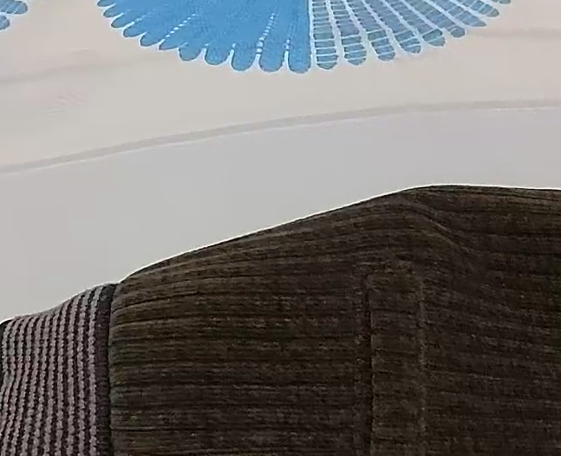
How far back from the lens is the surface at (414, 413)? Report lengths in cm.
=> 16.4
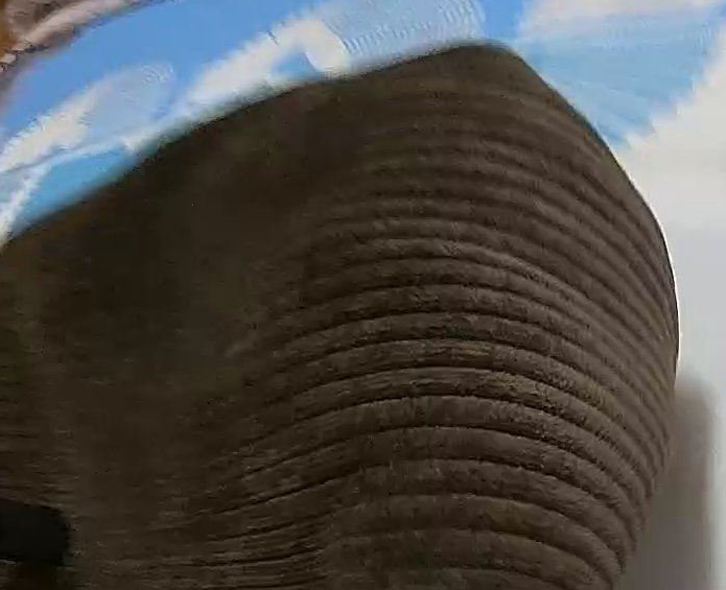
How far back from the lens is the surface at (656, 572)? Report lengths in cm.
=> 20.8
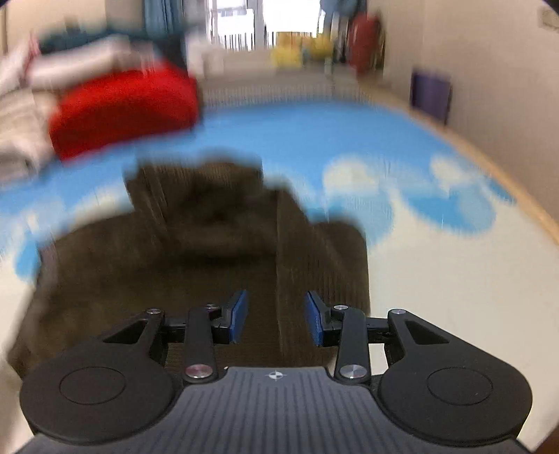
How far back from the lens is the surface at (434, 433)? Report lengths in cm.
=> 3.3
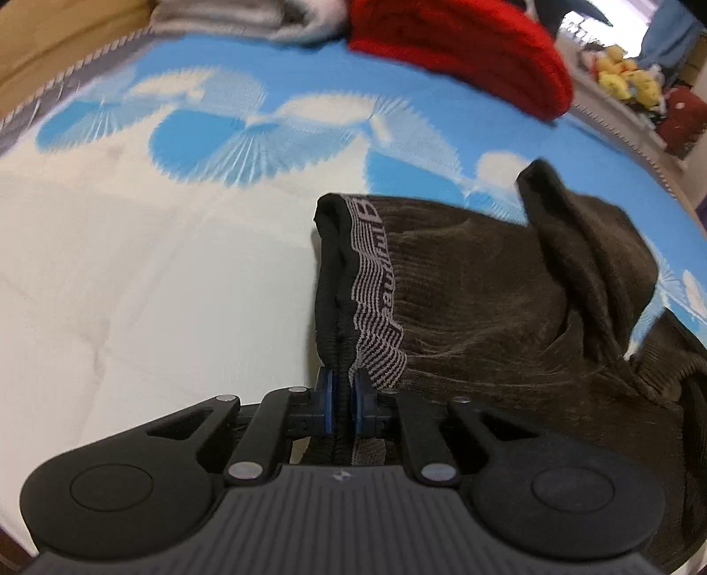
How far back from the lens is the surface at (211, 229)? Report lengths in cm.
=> 28.4
